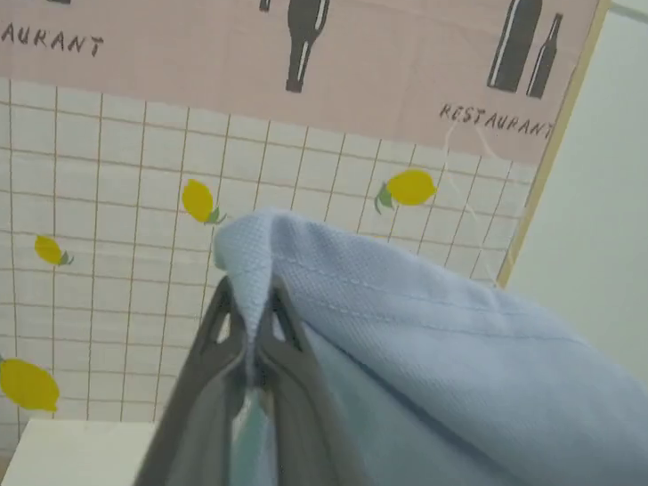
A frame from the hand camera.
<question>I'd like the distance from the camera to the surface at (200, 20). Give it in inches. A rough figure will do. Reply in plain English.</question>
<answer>Relative to the camera, the surface at (200, 20) sits at a depth of 18 inches.</answer>
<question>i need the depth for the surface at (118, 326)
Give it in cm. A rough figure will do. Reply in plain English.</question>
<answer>The camera sees the surface at (118, 326) at a depth of 55 centimetres.</answer>
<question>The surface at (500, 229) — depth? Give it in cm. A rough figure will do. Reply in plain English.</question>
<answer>The surface at (500, 229) has a depth from the camera of 70 centimetres.</answer>
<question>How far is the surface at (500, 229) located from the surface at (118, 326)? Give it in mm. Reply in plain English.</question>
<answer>Taking depth into account, the surface at (500, 229) and the surface at (118, 326) are 565 millimetres apart.</answer>
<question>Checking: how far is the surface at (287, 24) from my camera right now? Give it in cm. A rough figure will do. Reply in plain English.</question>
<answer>The camera sees the surface at (287, 24) at a depth of 50 centimetres.</answer>
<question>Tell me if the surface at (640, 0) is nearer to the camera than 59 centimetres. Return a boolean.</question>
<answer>False</answer>
